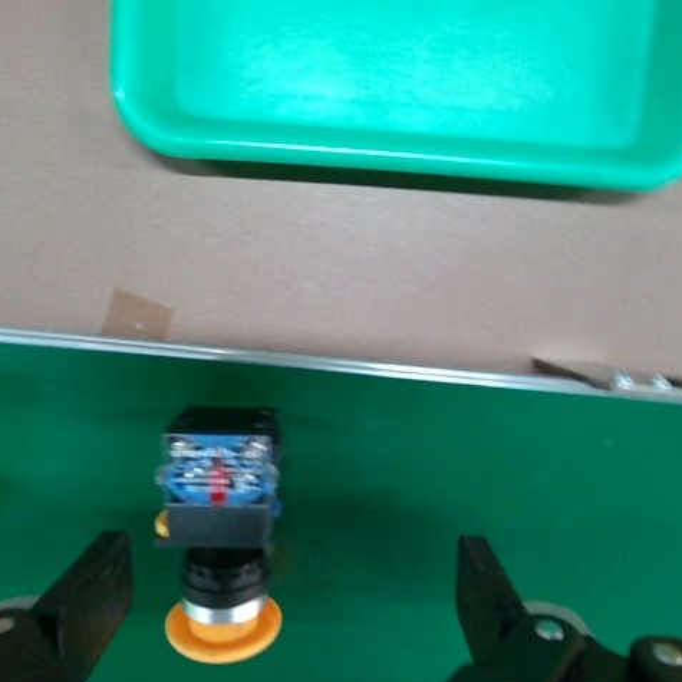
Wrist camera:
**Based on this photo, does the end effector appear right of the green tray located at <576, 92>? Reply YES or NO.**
NO

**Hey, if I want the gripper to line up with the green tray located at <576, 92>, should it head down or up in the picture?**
up

